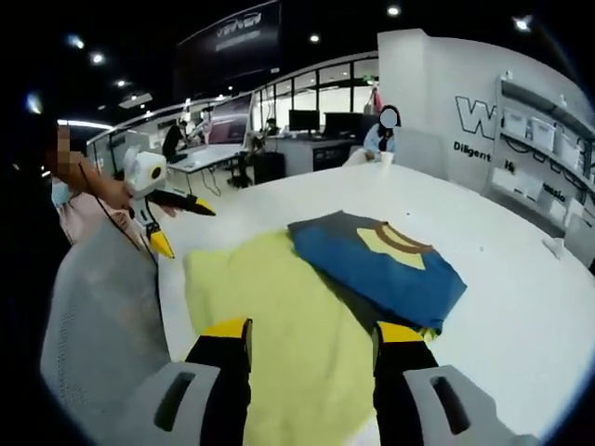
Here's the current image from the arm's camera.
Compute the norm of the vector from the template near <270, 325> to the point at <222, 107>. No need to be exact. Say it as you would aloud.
Nine hundred thirty-seven millimetres.

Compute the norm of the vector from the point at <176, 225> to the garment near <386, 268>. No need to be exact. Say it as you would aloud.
Five hundred twenty-five millimetres.

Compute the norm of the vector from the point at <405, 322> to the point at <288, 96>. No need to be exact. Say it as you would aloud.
Five thousand six hundred ninety-five millimetres.

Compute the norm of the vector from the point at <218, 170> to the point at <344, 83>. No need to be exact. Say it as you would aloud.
Three thousand two hundred seventy-one millimetres.

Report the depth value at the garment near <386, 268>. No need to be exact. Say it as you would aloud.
Three hundred two millimetres.

